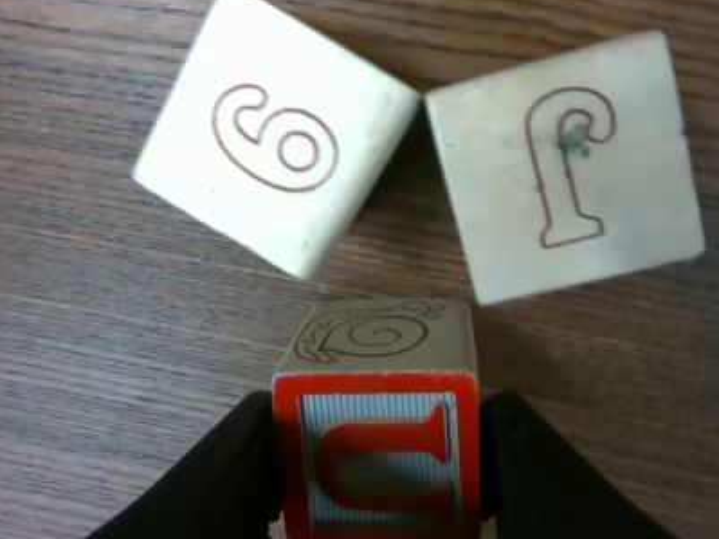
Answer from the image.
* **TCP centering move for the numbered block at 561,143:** 23 mm right; 48 mm up
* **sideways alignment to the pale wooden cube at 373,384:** 1 mm left
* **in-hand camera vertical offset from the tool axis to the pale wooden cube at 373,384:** 16 mm up
